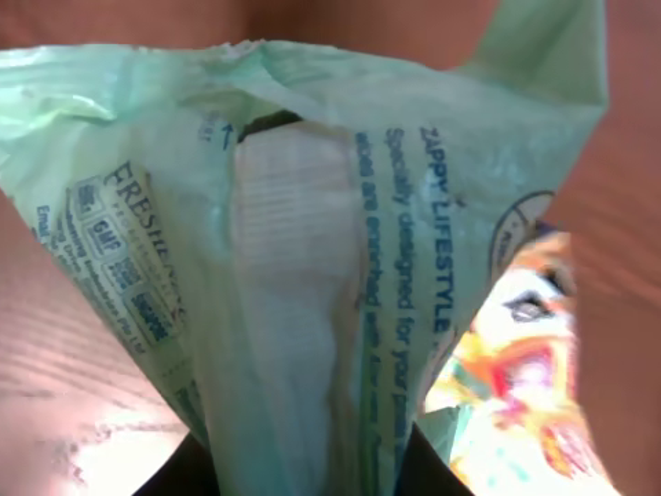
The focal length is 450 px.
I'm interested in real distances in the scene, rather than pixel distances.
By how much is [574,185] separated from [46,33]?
37.8cm

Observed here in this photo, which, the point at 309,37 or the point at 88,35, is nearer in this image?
the point at 88,35

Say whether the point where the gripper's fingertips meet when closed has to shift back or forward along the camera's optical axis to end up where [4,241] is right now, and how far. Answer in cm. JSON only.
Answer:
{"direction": "forward", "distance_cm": 13.9}

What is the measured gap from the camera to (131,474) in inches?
10.63

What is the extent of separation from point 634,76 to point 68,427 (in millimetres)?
484

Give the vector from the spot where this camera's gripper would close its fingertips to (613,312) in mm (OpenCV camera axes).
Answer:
(245, 20, 298)

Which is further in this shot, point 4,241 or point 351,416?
point 4,241

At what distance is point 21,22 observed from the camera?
0.227m

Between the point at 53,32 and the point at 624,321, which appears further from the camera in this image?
the point at 624,321

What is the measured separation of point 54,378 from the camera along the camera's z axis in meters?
0.249

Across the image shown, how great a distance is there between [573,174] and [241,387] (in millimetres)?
368

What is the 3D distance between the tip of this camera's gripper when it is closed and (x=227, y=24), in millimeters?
246

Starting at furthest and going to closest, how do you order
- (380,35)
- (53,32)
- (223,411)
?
(380,35)
(53,32)
(223,411)

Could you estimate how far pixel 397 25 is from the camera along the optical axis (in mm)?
302

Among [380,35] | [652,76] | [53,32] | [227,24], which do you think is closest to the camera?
[53,32]

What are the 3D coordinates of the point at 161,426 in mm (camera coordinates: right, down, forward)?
(-107, 113, 274)

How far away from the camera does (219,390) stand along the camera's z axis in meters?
0.068

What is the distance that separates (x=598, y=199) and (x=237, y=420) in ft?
1.277

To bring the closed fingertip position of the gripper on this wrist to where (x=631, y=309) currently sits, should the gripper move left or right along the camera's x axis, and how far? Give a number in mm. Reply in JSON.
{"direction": "right", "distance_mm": 264}

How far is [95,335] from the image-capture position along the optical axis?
0.255 m

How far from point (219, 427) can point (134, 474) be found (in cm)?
25.6

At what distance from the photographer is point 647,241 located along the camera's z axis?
397 millimetres

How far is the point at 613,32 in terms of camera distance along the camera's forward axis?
36.4 cm

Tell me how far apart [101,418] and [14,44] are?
0.716 ft

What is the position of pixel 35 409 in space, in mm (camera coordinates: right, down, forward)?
(-173, 95, 247)

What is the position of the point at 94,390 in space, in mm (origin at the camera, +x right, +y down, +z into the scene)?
(-143, 86, 258)

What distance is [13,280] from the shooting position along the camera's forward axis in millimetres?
237
